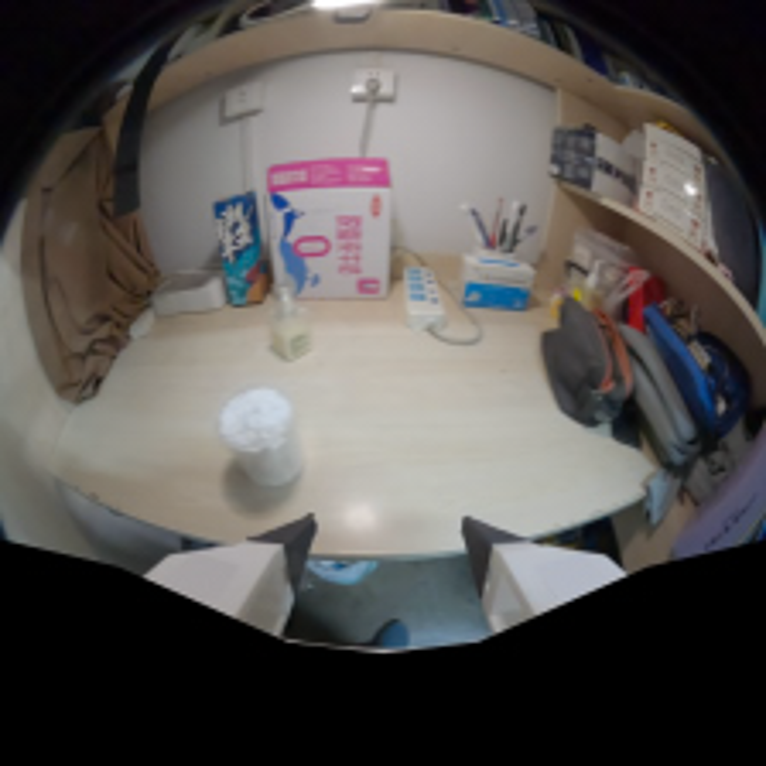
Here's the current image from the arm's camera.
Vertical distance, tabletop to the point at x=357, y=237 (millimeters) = 130
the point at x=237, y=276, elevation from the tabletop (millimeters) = 71
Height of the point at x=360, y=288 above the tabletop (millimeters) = 26
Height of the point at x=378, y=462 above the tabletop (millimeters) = 0
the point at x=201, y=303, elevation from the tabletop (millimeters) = 21
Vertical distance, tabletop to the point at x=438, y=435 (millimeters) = 0
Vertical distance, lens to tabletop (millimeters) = 277
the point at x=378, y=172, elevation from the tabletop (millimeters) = 254
